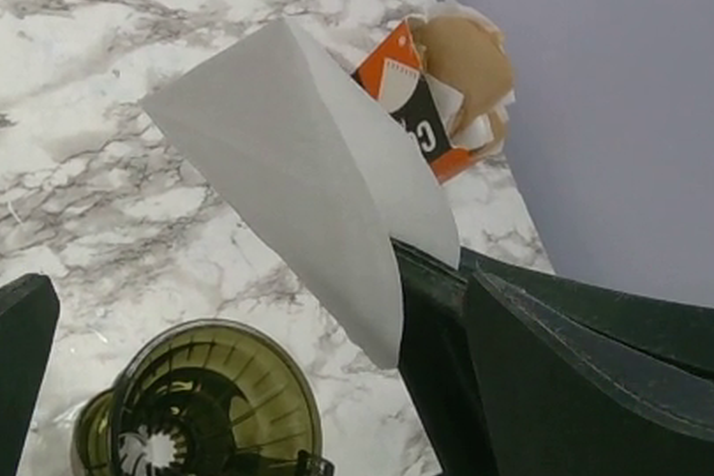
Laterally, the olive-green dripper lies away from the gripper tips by 4cm to the left.
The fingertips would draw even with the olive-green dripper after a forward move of 5cm.
